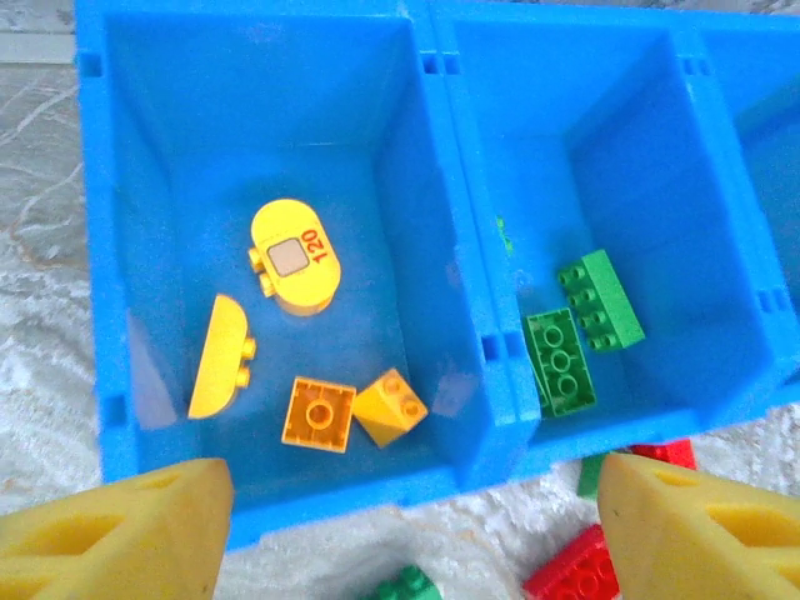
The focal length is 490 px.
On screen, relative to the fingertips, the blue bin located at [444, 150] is higher.
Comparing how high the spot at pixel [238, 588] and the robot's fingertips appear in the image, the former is lower.
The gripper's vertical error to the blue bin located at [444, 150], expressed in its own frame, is 37 mm up.
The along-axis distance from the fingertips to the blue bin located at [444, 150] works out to 161 mm.
